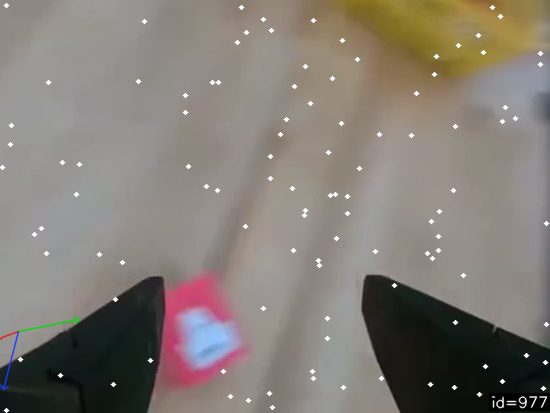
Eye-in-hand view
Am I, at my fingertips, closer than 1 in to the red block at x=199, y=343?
No
